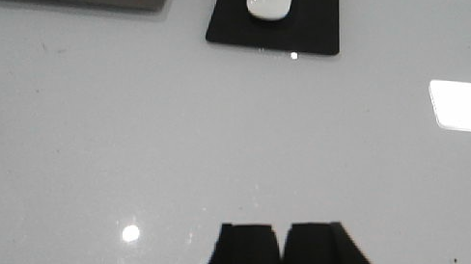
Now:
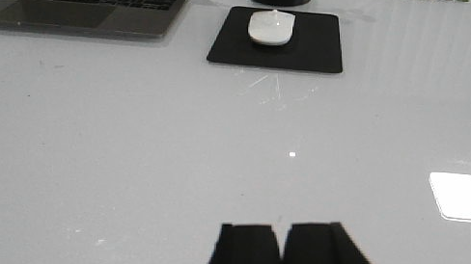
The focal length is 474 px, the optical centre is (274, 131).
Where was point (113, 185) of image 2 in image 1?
[126, 198]
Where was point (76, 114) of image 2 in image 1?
[85, 113]
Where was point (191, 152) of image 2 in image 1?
[194, 158]
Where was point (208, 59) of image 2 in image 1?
[207, 38]
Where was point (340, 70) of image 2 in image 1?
[337, 51]
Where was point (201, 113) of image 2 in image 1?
[202, 109]
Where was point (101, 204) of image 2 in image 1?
[117, 220]
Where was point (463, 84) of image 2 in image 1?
[456, 66]
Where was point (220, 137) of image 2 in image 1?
[220, 139]
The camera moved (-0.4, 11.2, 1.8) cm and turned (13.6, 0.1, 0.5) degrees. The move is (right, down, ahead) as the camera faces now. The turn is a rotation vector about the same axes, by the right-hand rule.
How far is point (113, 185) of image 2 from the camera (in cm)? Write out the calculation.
In image 1: (126, 198)
Lens distortion: small
With the camera's turn undone = (126, 198) rotated by (-13.6, -0.1, -0.5) degrees = (116, 321)
Disparity in y = 321 - 185 = 136 px
Pixels from centre = 321 - 131 = 190 px
Depth = (focal length * move down - pixels from centre * move ahead) / disparity = (474 * 11.2 - 190 * 1.8) / 136 = (5308.8 - 342) / 136 = 4966.8 / 136 = 36.5 cm
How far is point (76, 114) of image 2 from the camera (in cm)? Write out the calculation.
In image 1: (85, 113)
Lens distortion: small
With the camera's turn undone = (85, 113) rotated by (-13.6, -0.1, -0.5) degrees = (81, 229)
Disparity in y = 229 - 114 = 115 px
Pixels from centre = 229 - 131 = 98 px
Depth = (focal length * move down - pixels from centre * move ahead) / disparity = (474 * 11.2 - 98 * 1.8) / 115 = (5308.8 - 176.4) / 115 = 5132.4 / 115 = 44.6 cm
